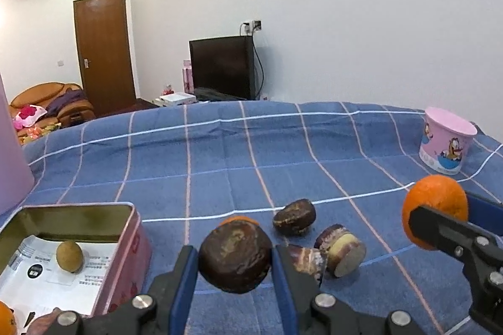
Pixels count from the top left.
(1) Looking at the dark brown fruit near column 235, row 260, would the open pink tin near column 132, row 236 have to come closer to the camera or go farther from it to end up there?
Solution: Closer.
(2) Going by the photo, to move the open pink tin near column 132, row 236 to where the dark brown fruit near column 235, row 260 is, would you go right or left?
Solution: Right.
(3) Is the dark brown fruit near column 235, row 260 less broad than 0.02 m?
Solution: Nope.
